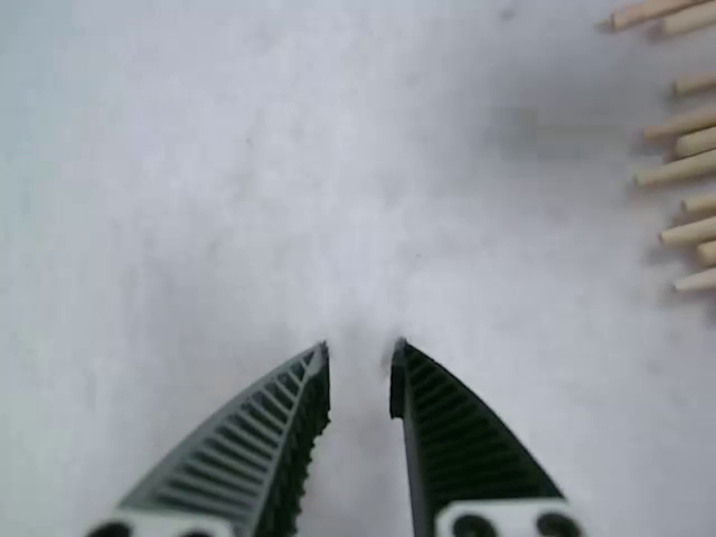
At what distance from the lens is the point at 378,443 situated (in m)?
0.143

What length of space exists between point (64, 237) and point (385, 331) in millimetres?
140

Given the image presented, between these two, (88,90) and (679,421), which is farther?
(88,90)

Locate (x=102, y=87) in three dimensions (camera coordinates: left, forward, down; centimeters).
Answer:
(10.5, 20.9, -7.6)

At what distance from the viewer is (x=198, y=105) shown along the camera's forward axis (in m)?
0.189

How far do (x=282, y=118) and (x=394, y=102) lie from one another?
0.132 ft

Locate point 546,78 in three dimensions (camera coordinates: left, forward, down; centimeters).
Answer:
(-5.3, 14.4, -5.5)

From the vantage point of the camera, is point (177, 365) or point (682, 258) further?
point (177, 365)

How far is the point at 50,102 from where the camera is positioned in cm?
21.9

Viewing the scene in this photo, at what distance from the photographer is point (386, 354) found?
147 millimetres

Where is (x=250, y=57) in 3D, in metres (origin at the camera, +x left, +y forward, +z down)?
(0.039, 0.184, -0.077)

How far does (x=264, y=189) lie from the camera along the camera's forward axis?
6.77 inches

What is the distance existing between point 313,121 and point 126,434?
12.5 cm

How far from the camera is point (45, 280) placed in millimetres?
202

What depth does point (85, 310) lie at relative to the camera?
0.192 meters

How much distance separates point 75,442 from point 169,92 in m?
0.135

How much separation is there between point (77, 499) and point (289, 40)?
17.8cm

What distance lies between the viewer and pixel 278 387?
0.113 m

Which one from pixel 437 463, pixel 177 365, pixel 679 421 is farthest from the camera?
pixel 177 365

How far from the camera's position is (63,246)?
0.662ft

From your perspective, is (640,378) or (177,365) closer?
(640,378)

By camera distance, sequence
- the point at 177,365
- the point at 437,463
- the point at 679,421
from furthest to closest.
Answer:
the point at 177,365, the point at 679,421, the point at 437,463

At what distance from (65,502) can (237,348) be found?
88mm
